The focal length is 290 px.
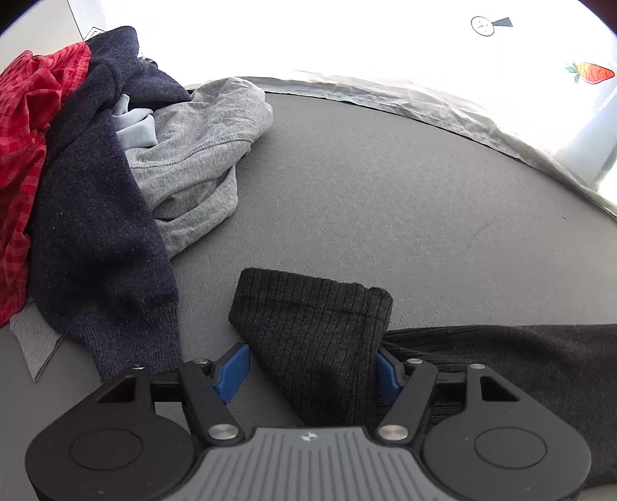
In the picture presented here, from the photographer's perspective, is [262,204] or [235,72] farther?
[235,72]

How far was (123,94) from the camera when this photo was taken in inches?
6.76

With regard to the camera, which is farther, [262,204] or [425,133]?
[425,133]

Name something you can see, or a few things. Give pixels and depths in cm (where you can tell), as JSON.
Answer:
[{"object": "red checked shirt", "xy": [23, 147]}, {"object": "black ribbed knit garment", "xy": [320, 328], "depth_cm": 15.1}, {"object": "navy sweater", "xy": [96, 216], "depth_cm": 15.6}, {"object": "grey sweatshirt", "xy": [201, 147], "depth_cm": 20.6}, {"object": "grey table", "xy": [386, 193], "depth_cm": 23.6}]

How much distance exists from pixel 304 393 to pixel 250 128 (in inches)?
8.62

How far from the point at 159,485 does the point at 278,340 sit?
114 mm

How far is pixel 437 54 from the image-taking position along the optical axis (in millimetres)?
243

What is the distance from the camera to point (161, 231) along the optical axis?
0.617ft

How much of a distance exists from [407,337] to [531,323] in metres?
0.112

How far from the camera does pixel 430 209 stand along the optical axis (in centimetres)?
22.5

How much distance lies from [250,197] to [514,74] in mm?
340

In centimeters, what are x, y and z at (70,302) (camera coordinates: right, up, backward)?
(-18.4, -1.6, -16.7)

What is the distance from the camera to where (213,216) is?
0.211 metres

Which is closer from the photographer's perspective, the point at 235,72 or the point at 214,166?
the point at 214,166

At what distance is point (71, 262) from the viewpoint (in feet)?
0.510

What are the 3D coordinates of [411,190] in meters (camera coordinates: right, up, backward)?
(0.092, 0.081, -0.238)

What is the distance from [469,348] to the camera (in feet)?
0.492

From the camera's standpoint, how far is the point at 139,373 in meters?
0.084
